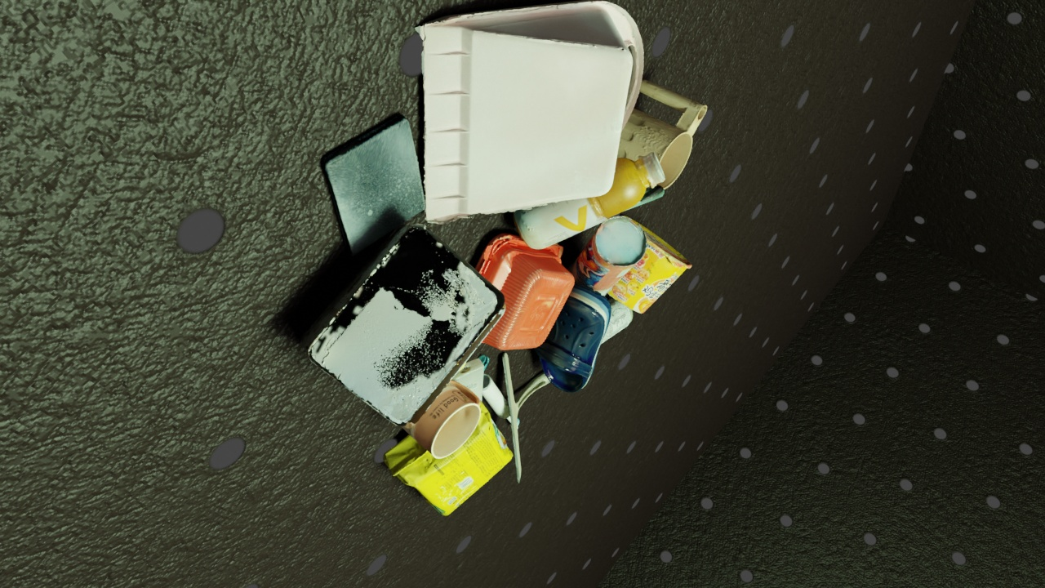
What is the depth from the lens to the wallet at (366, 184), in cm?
73.2
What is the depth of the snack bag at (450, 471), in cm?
110.6
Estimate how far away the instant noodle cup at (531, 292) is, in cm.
100.6
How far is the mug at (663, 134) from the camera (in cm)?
101.4
